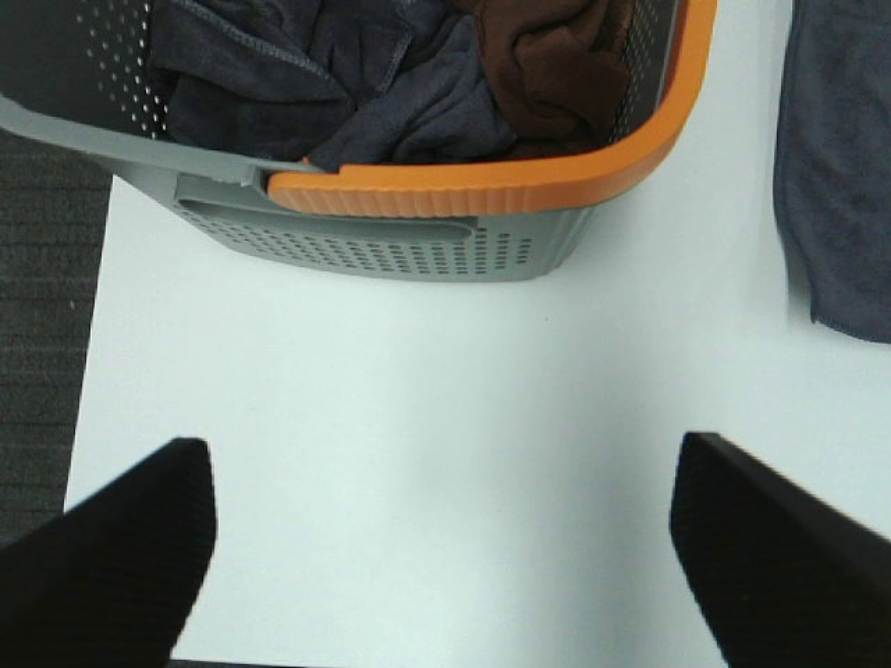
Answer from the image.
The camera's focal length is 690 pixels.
Q: need to line the fingers up with the grey perforated basket @ (405, 244), which way, left or right?
A: Left.
Q: need to line the fingers up with the towel @ (842, 183), which way, left or right?
A: Right.
Q: How much more forward travel do the fingers need to be level with the grey perforated basket @ (405, 244)?
A: 201 mm.
Q: How far ahead along the tool axis is the towel @ (842, 183) from the TCP?
A: 306 mm.
